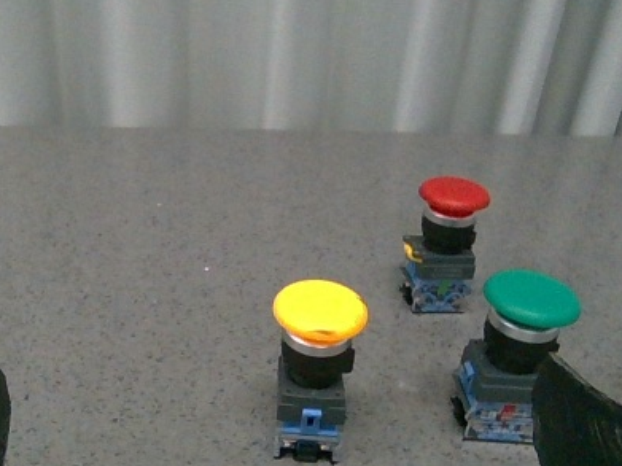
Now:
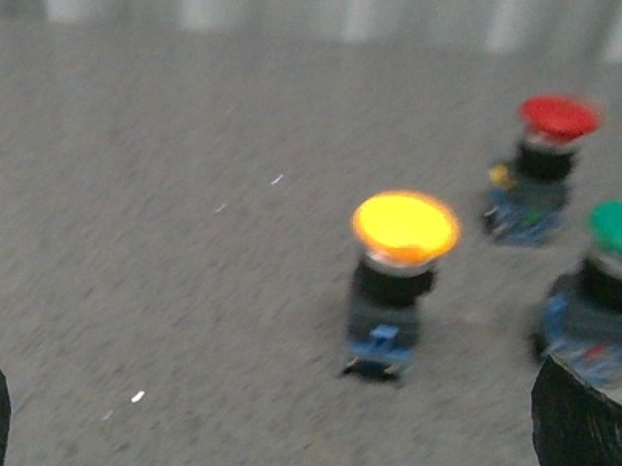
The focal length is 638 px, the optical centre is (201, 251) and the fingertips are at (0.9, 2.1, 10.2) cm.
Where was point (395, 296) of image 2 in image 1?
[319, 376]
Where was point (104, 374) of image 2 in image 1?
out of view
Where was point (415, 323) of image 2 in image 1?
[344, 399]
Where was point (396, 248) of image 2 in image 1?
[313, 332]
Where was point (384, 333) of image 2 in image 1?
[313, 413]
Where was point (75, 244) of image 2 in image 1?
[12, 347]
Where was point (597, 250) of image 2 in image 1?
[497, 316]
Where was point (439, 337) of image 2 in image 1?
[370, 409]
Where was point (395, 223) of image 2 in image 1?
[310, 308]
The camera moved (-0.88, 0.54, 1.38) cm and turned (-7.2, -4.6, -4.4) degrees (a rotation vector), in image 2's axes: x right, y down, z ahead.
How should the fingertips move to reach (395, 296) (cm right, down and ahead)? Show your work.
Same point in image 1: (319, 376)
Lens distortion: small
Corrected for the turn = (319, 376) rotated by (7.2, 4.6, 4.4) degrees = (363, 306)
Shift in x = 363 - 395 = -32 px
Pixels from centre = 363 - 201 = 162 px
Depth = (focal length × move right - pixels from centre × move ahead) / shift = (638 × (-0.88) - 162 × 1.38) / (-32) = (-561.44 - 223.56) / (-32) = -785 / (-32) = 24.5 cm
Right of the camera = (x - centre x) × depth / focal length = (395 - 201) × 24.5 / 638 = 7.4 cm
Down from the camera = (y - centre y) × depth / focal length = (296 - 251) × 24.5 / 638 = 1.7 cm
Offset = (right, down, depth) - fingertips = (7.4, 1.7, 24.5) - (0.9, 2.1, 10.2) = (6.5, -0.4, 14.3) cm
Between the fingers? no
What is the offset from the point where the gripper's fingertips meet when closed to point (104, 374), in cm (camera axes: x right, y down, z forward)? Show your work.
Same point in image 1: out of view, so can't triangulate
Depth ≈ 27.6 cm
Right of the camera = (x - centre x) × depth / focal length = (104 - 201) × 27.6 / 638 = -4.2 cm
Down from the camera = (y - centre y) × depth / focal length = (374 - 251) × 27.6 / 638 = 5.3 cm
Offset = (right, down, depth) - fingertips = (-4.2, 5.3, 27.6) - (0.9, 2.1, 10.2) = (-5.1, 3.2, 17.4) cm
Between the fingers? no
